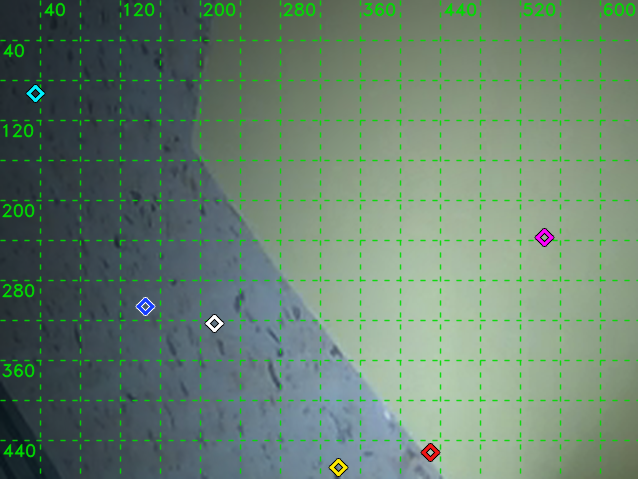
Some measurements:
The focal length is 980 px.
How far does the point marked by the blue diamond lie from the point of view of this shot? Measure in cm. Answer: 17.8 cm
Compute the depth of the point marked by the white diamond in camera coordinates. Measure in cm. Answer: 15.1 cm
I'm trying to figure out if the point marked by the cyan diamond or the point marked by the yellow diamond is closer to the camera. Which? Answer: the point marked by the yellow diamond
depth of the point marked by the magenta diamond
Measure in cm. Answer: 8.1 cm
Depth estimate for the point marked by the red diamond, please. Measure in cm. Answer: 10.6 cm
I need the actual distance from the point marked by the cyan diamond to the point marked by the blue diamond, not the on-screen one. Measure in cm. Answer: 5.3 cm
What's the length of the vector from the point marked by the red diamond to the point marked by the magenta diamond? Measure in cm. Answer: 3.5 cm
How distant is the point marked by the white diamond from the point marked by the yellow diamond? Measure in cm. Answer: 3.4 cm
